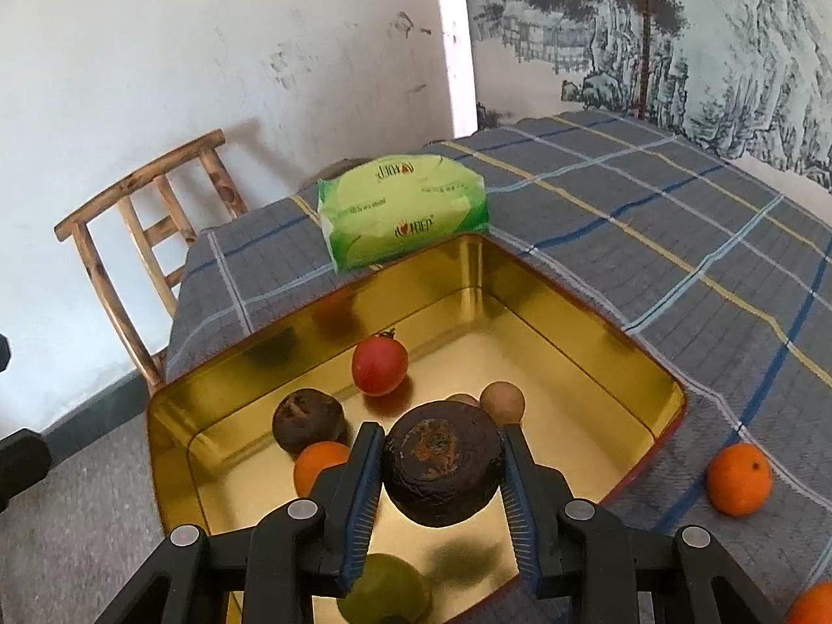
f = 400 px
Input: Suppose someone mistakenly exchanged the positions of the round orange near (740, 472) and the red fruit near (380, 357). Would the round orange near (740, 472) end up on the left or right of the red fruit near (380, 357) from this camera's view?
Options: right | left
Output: left
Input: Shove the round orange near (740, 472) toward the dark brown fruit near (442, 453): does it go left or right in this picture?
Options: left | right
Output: left
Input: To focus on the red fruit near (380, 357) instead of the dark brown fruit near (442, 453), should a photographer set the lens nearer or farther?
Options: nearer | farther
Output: farther
